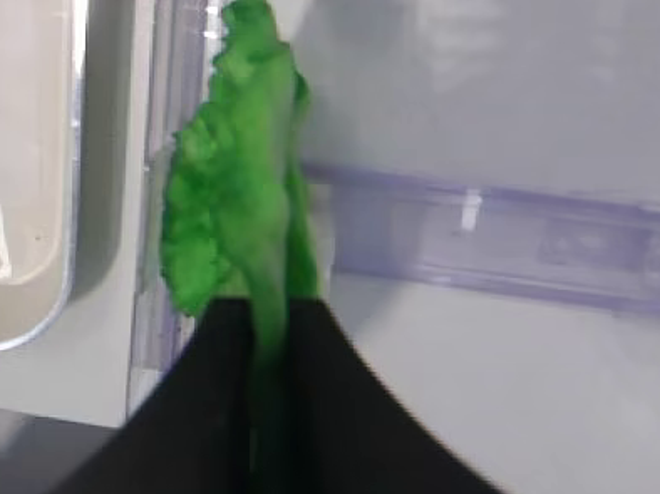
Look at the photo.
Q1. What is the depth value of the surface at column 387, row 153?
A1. 24.6 cm

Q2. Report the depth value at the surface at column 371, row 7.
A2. 23.1 cm

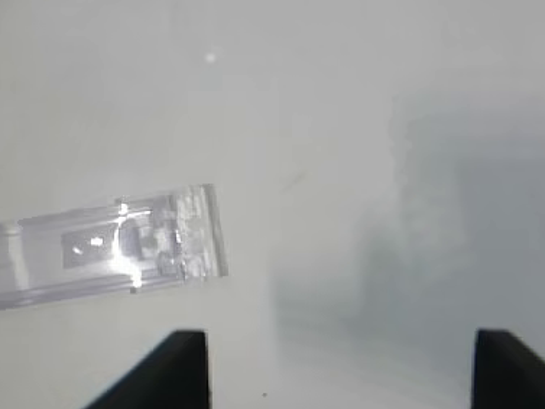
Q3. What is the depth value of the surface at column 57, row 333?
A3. 29.5 cm

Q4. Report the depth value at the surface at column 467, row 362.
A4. 28.2 cm

